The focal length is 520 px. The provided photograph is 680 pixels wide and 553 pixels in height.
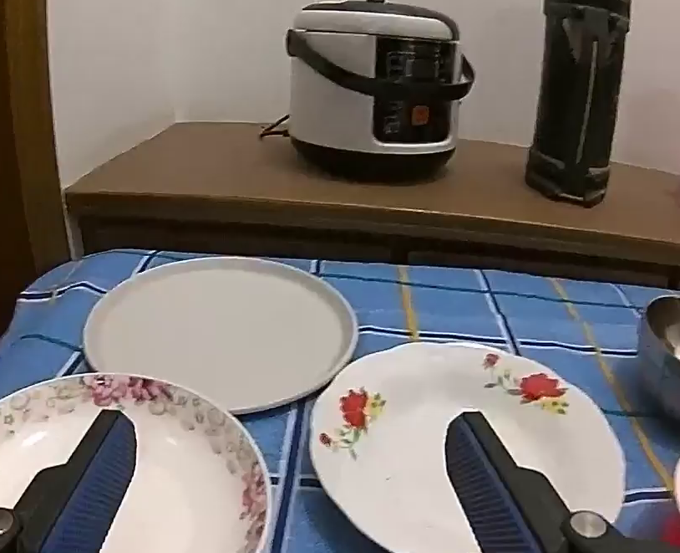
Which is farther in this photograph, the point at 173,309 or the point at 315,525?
the point at 173,309

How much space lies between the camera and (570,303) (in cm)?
45.1

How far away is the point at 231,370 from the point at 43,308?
7.85 inches

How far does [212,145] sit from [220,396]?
0.479 metres

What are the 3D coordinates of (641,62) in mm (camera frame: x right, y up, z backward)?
(571, 392, -776)

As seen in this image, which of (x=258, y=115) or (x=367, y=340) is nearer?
(x=367, y=340)

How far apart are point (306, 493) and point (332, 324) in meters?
0.165

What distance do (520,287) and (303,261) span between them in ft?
0.681

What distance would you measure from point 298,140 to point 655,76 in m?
0.712

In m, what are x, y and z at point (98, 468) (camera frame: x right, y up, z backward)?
(-0.046, -0.038, -0.087)

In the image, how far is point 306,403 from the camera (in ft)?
1.029

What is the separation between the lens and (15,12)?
0.352m

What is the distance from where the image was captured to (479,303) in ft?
1.438

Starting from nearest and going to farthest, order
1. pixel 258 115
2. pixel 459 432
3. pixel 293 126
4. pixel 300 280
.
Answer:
1. pixel 459 432
2. pixel 300 280
3. pixel 293 126
4. pixel 258 115

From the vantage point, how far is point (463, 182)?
61.3 centimetres

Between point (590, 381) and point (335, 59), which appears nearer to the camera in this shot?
point (590, 381)

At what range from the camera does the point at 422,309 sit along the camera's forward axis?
422 mm

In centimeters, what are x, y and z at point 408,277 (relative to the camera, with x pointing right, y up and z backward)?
(6.3, -0.1, -46.9)

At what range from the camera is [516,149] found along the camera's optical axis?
32.88 inches

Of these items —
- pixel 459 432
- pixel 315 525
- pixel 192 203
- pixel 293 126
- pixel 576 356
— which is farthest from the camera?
pixel 293 126

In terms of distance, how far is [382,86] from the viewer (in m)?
0.512

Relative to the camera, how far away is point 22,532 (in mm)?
63

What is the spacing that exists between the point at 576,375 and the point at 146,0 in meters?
0.718
